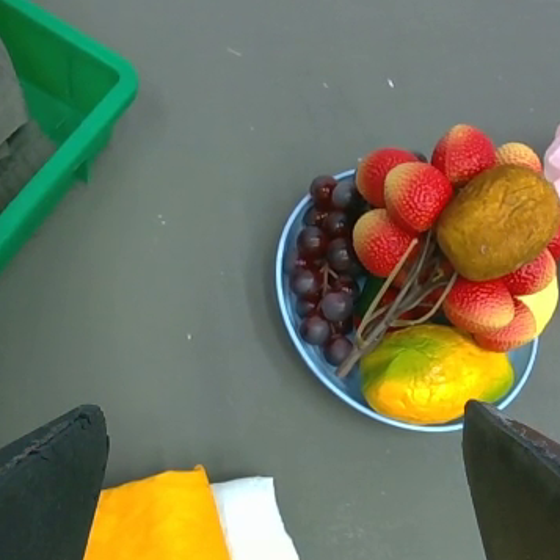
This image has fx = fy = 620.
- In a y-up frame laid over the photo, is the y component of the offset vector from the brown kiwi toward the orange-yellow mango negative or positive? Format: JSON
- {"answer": "negative"}
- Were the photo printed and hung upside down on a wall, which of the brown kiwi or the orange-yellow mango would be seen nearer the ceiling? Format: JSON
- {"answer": "the orange-yellow mango"}
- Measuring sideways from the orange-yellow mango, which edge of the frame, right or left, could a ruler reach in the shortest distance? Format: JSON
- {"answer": "right"}
